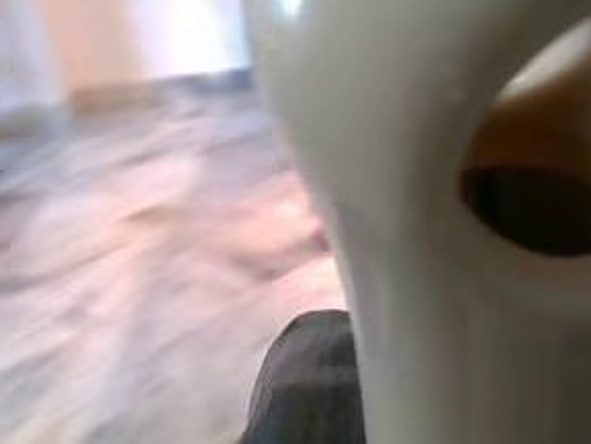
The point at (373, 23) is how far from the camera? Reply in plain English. Its depth is about 5.1 centimeters.
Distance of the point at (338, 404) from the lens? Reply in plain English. Roughly 7.3 centimeters.
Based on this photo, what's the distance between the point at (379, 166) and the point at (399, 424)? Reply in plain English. The distance is about 1.8 centimeters.
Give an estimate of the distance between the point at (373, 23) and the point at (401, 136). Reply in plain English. About 0.7 centimeters, straight-line.
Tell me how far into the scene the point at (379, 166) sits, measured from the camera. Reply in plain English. Somewhere near 5.6 centimeters.
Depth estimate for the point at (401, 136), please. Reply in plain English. Maybe 5.4 centimeters.
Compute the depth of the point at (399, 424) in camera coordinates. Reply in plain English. I'd say 5.8 centimeters.
